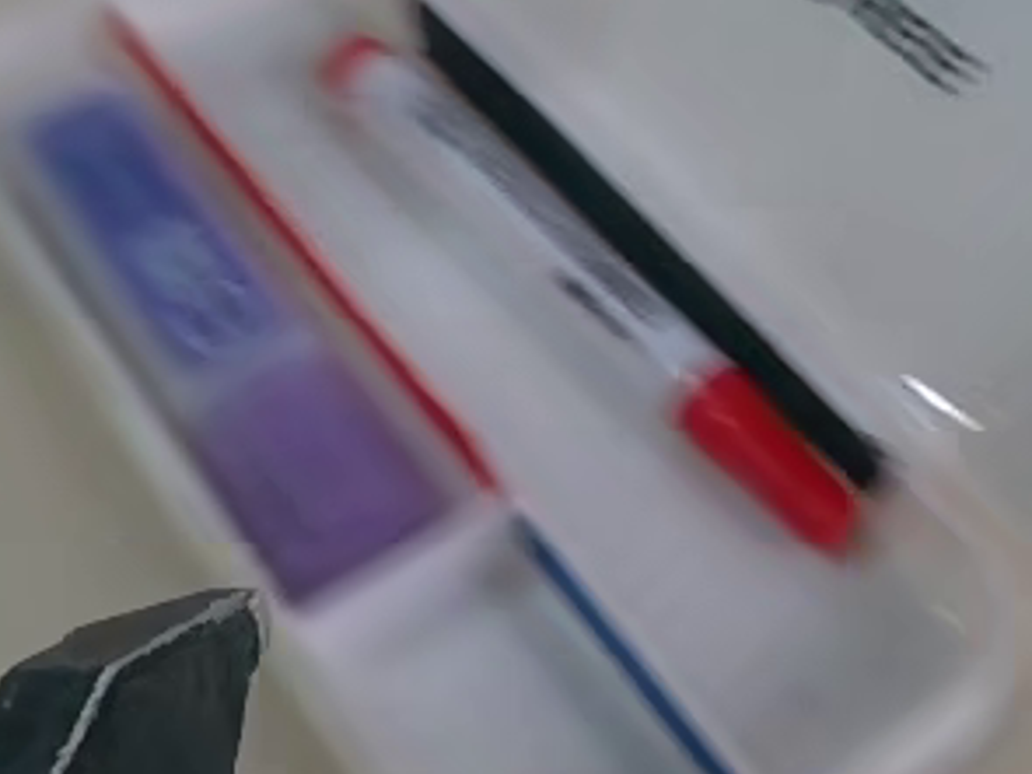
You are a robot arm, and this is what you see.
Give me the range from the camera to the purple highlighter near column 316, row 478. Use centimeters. 20.0 centimeters
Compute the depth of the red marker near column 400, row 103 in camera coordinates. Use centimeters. 24.5 centimeters
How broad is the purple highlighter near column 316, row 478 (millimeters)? 24 millimeters
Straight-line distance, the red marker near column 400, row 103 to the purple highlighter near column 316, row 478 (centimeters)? 8.1 centimeters
